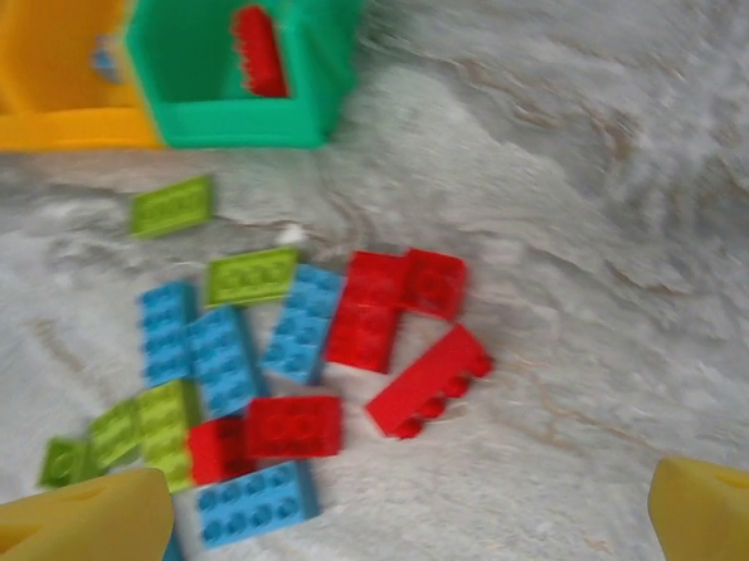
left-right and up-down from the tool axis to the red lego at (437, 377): Right: 1.5 centimetres, then down: 6.0 centimetres.
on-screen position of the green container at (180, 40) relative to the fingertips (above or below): Above.
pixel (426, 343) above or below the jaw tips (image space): Above.
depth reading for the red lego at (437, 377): 23.3 centimetres.
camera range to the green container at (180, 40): 31.9 centimetres.
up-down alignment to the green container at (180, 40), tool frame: Up: 9.1 centimetres.
